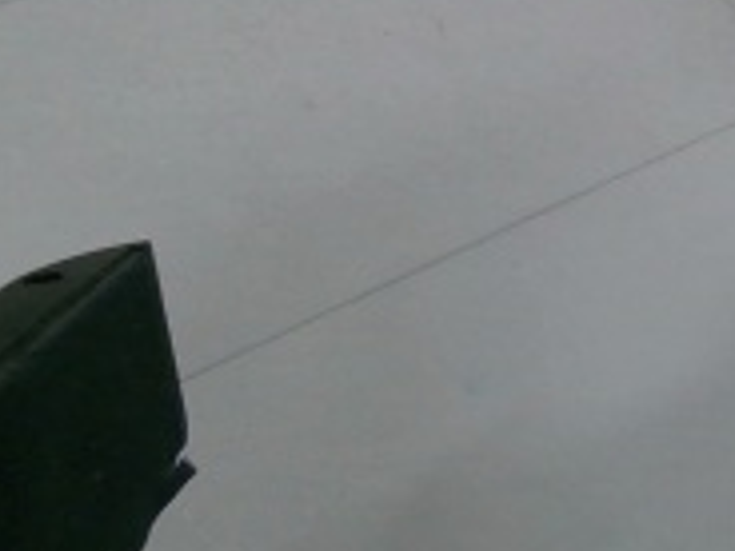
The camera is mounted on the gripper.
How do the spot at [17, 69] and the spot at [409, 277] compare, which is closer to the camera? The spot at [409, 277]
How much is the distance from the spot at [17, 69] to the spot at [525, 333] (millimeters)? Roughly is fine. About 107 millimeters
Estimate how far from the lens the spot at [673, 49] is. I need it in millimeters. Roughly is fine. About 178 millimeters
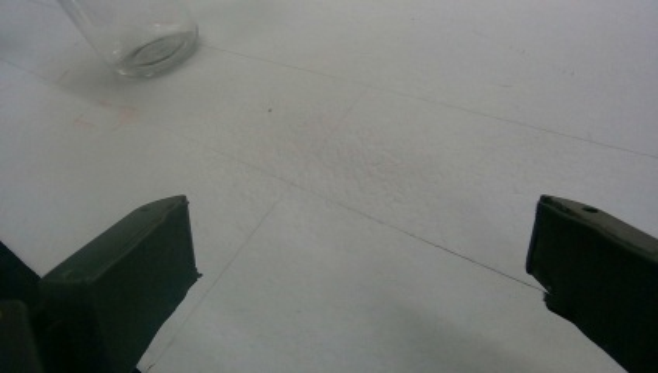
How do the spot at [87, 171] and the spot at [256, 333] compare, which is closer to the camera? The spot at [256, 333]
How much is the distance from the spot at [601, 50] to the spot at [311, 317] (millimeters)? Roughly is fine. About 248 millimeters
Estimate how far from the lens the spot at [601, 50] is. I need it in millimeters. Roughly is fine. About 220 millimeters
